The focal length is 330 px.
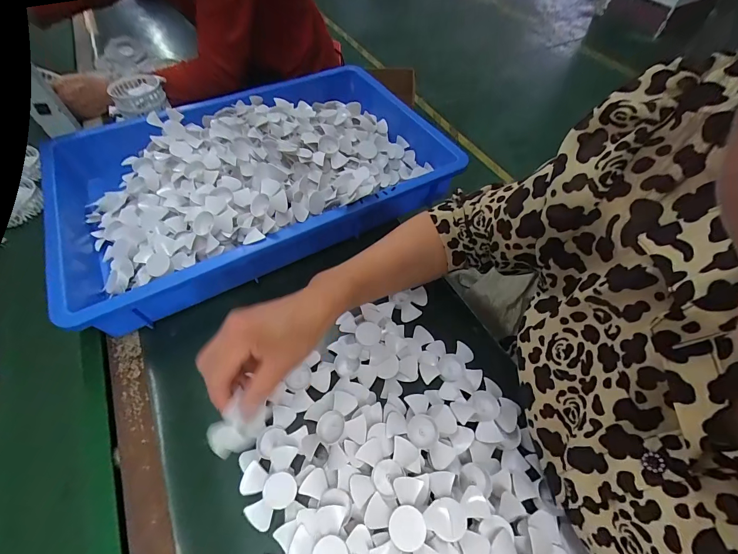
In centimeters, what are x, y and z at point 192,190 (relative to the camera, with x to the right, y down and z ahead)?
(-24.8, -12.2, 46.8)

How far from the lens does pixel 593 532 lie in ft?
0.805

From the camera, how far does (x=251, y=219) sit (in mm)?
431

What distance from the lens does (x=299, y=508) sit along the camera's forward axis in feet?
1.057

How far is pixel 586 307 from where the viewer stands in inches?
9.89

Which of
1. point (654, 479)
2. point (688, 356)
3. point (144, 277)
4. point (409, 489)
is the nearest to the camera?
point (688, 356)

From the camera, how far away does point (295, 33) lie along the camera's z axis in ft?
2.536

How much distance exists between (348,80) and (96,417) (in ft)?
2.267

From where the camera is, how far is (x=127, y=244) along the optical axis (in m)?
0.453

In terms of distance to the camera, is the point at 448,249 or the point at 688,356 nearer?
the point at 688,356

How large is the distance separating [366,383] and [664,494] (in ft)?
0.856

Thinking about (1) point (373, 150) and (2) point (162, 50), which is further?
(2) point (162, 50)

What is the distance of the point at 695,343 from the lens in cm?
17.8

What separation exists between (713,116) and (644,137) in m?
0.030

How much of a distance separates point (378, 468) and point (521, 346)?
178 millimetres

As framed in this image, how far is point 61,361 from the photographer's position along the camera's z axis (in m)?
0.420

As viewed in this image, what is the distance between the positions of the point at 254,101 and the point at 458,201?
455 mm

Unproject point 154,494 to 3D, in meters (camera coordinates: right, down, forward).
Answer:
(-0.212, 0.215, 0.330)

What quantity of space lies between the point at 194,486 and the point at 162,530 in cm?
4.0

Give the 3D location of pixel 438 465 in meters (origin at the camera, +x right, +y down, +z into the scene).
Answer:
(0.068, 0.186, 0.330)

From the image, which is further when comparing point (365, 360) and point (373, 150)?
point (373, 150)

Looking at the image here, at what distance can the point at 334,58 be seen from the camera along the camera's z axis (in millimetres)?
900

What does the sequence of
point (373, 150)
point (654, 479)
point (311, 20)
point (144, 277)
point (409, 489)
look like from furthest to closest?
point (311, 20), point (373, 150), point (144, 277), point (409, 489), point (654, 479)
